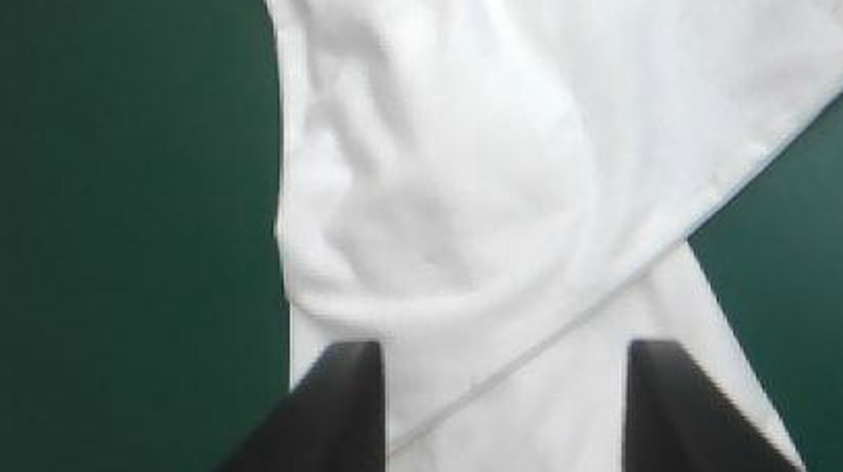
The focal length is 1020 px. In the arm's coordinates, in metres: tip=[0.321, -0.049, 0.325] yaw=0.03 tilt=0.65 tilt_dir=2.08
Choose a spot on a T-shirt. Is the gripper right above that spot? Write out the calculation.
T-shirt: pixel (510, 50)
Going straight down, the gripper lands at: (750, 369)
Gap right in the image ≈ -0.081 m
Gap up in the image ≈ 0.123 m
Image right, in the arm's axes = (cos(yaw), sin(yaw)) = (cos(0.03), sin(0.03)) = (1.000, 0.030)
Image up, in the arm's axes = (-sin(yaw), cos(yaw)) = (-0.030, 1.000)
Move = gap right * image right + gap up * image up = -0.081 * (1.000, 0.030) + 0.123 * (-0.030, 1.000) = (-0.085, 0.121) m
Target = tip + move = (0.321, -0.049) + (-0.085, 0.121) = (0.236, 0.072) m
Distance to move = sqrt((-0.085)^2 + 0.121^2) = 0.148 m
Lined up (within 0.02 m)? 0.148 >= 0.02, so no
